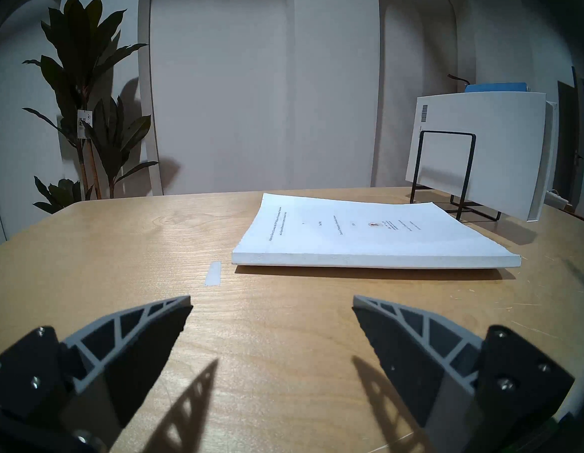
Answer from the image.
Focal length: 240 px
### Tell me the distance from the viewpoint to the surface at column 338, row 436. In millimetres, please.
100

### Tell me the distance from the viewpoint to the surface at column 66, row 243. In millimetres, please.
281

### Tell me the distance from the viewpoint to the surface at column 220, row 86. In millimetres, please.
1326

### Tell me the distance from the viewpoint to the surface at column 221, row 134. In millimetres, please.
1415

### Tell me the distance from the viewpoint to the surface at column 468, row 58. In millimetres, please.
1460

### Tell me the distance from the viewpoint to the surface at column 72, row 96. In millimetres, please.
848

